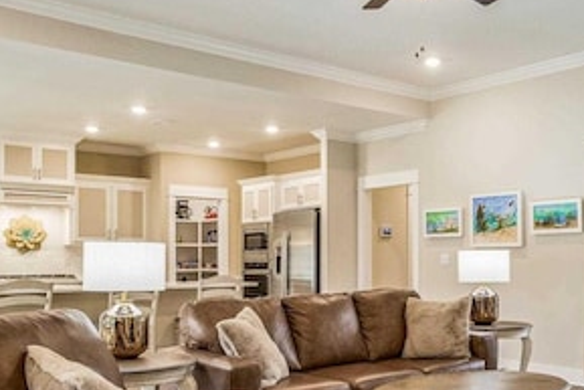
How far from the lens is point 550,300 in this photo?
19.2 ft

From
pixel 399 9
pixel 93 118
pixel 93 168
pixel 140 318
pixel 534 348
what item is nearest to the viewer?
pixel 140 318

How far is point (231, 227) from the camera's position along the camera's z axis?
993 centimetres

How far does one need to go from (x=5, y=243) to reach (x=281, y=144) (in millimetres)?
3586

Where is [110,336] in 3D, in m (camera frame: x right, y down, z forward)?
(-0.90, 0.73, 3.51)

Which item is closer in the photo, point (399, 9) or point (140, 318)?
point (140, 318)

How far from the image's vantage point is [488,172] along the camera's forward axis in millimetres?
6576

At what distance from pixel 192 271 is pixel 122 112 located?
2.90m

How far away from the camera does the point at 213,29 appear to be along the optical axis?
558cm

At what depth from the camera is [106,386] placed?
236 centimetres

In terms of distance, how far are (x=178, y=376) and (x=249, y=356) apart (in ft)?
1.53

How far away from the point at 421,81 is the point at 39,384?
17.3 ft

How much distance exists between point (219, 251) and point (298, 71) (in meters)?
4.09

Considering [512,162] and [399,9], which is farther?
[512,162]

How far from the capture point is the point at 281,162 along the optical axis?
9.85 m

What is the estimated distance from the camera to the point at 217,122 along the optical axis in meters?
7.74

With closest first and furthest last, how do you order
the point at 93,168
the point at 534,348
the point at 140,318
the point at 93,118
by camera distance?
1. the point at 140,318
2. the point at 534,348
3. the point at 93,118
4. the point at 93,168

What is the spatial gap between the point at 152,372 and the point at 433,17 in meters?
3.32

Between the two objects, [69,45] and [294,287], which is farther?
[294,287]

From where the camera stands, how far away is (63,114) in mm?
7609

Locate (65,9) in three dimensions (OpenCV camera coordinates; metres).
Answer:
(-1.54, -1.27, 5.21)

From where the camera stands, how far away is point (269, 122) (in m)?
7.60

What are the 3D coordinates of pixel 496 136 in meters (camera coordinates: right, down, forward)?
(2.05, -0.59, 6.52)
